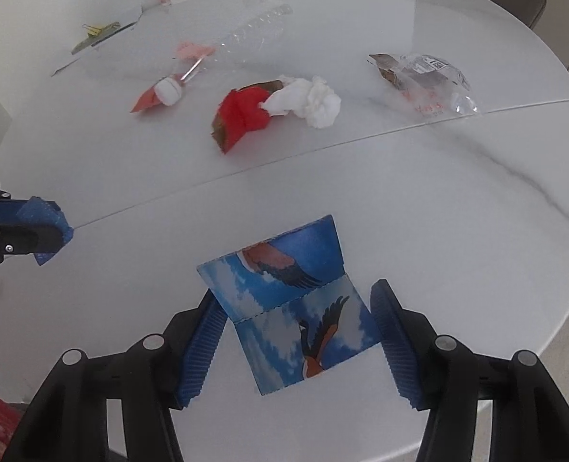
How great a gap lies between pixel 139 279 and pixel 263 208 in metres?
0.118

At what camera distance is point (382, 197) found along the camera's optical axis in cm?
21.8

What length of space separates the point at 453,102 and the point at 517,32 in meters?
0.399

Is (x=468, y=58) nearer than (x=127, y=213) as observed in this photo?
No

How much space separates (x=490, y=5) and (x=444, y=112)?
0.534 m

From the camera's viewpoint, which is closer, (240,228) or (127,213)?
(240,228)

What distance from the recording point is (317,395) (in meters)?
0.162

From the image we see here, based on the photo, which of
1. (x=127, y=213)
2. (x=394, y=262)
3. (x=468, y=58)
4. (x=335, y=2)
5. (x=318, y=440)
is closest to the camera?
(x=318, y=440)

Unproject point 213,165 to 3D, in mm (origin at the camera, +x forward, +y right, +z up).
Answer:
(261, -65, 60)

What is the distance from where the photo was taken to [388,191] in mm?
220

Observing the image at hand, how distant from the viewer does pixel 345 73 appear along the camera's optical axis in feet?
0.986

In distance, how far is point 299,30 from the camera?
1.219 ft

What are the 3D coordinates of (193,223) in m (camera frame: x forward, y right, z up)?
(0.234, -0.075, 0.005)

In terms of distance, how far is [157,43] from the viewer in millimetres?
445

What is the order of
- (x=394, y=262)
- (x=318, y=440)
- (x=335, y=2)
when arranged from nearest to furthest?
1. (x=318, y=440)
2. (x=394, y=262)
3. (x=335, y=2)

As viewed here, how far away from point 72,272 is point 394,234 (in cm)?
29.2

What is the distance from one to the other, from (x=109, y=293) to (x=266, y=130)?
8.22 inches

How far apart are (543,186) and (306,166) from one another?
9.10 inches

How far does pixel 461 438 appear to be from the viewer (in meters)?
0.041

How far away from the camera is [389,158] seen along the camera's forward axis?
235mm

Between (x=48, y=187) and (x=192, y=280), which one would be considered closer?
(x=192, y=280)

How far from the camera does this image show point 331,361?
0.310ft

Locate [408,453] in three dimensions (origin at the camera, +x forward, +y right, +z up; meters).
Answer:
(0.135, 0.075, -0.144)
